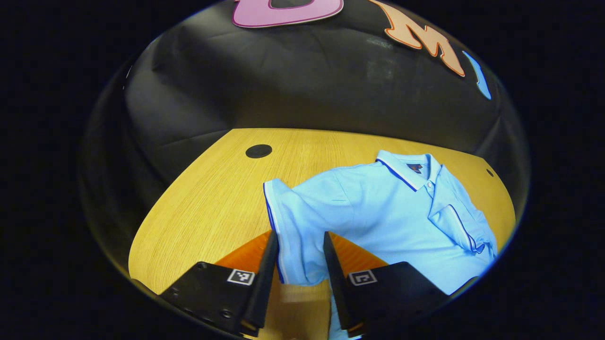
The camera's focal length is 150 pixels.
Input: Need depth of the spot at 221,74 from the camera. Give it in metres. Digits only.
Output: 0.264
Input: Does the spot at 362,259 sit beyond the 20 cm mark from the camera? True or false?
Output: False.
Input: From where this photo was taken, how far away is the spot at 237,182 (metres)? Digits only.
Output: 0.200
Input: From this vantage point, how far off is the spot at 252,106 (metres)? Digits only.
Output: 0.338
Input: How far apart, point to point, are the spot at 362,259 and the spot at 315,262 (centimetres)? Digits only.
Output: 5.0
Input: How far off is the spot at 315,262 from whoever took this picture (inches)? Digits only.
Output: 4.6
